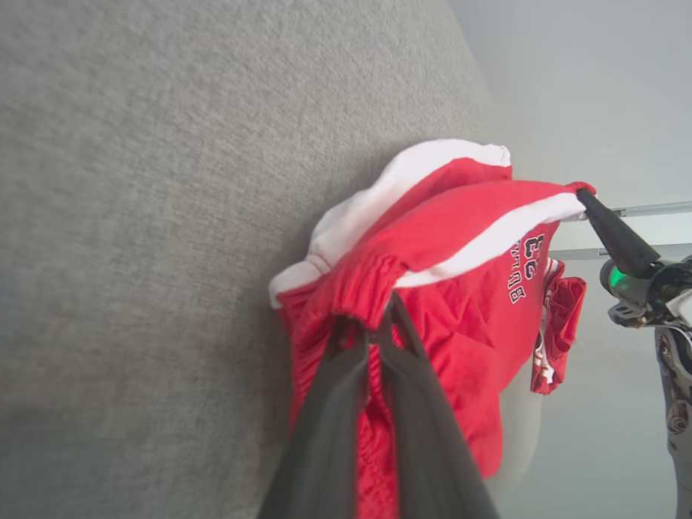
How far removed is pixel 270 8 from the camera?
0.15m

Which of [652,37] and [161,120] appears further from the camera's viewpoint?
[652,37]

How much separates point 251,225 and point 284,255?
0.71 inches

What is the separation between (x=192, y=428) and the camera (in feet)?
0.35

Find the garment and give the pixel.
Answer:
(470, 287)

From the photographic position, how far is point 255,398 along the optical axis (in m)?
0.13

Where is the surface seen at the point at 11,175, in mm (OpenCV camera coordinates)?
(-69, -17, 80)

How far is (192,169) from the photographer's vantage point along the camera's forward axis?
4.45 inches

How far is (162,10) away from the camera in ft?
0.36

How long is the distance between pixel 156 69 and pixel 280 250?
6.6cm

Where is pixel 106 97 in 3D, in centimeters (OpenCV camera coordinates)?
(-5.9, -4.0, 9.6)

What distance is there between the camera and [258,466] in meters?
0.13

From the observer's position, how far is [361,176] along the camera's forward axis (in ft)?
0.62

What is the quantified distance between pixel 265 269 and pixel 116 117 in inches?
2.39

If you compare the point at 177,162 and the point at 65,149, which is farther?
the point at 177,162

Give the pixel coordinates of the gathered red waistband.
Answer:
(365, 284)

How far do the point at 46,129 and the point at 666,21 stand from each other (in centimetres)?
81.9

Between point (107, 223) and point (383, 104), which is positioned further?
point (383, 104)

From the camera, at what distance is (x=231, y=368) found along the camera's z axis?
0.12m
